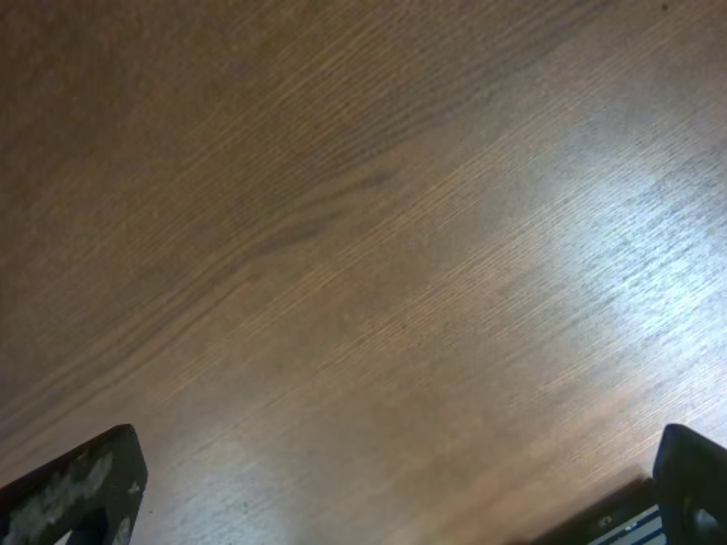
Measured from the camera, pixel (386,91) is 25.7 cm away.
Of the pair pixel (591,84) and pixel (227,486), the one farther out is pixel (227,486).
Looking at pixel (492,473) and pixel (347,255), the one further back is pixel (492,473).
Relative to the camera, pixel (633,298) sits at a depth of 30.7 cm.
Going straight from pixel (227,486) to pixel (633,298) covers 30.8 cm.
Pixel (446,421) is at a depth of 34.0 cm.
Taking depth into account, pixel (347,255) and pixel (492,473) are 20.4 cm apart.
